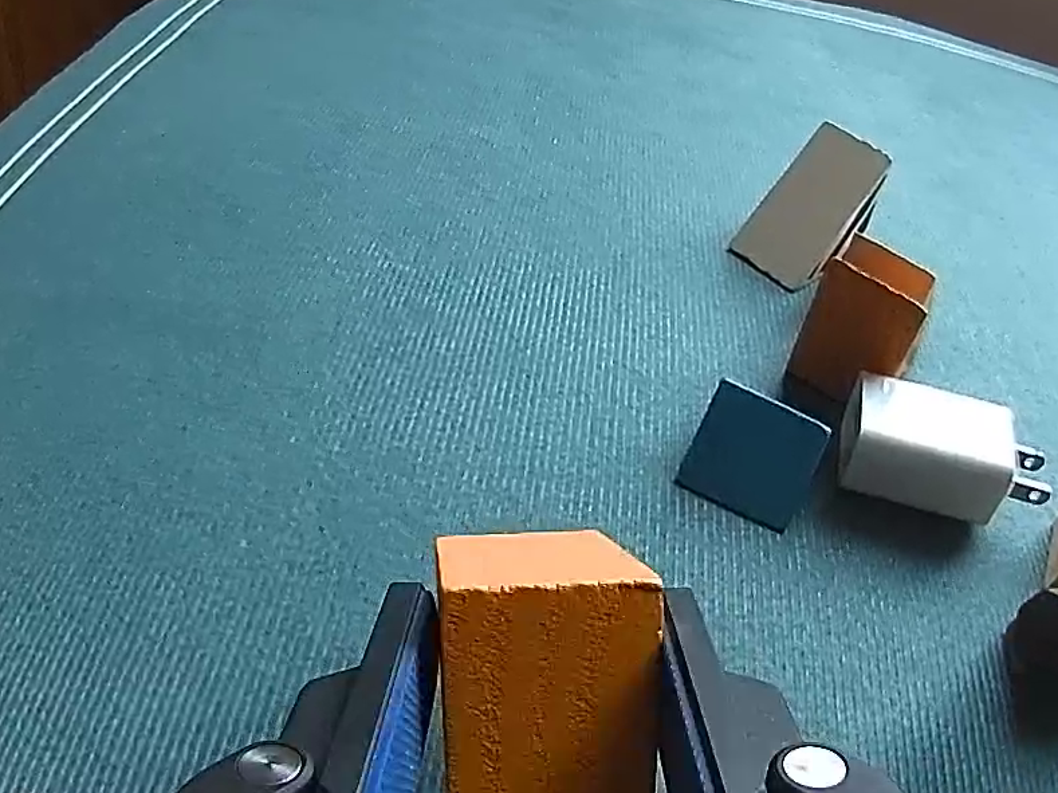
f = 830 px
Q1. Judging by the image, how wide do you think the blue block at (752, 455) is in cm? Roughly is fine. Reply in plain English.
A1. For the blue block at (752, 455), the width is 3cm.

Q2. What's the range from the camera to the blue block at (752, 455) in cm? Roughly is fine. Reply in plain English.
A2. The blue block at (752, 455) sits 19cm from the camera.

Q3. Need depth of the white charger from the camera. Measure in cm. Roughly is fine. Reply in plain English.
A3. From the viewpoint of this photo, the white charger is 18cm away.

Q4. How much is the distance from the orange block at (551, 619) to the white charger at (932, 448) in cm? Roughly is fine. Reply in plain English.
A4. The segment joining the orange block at (551, 619) and the white charger at (932, 448) has a length of 12cm.

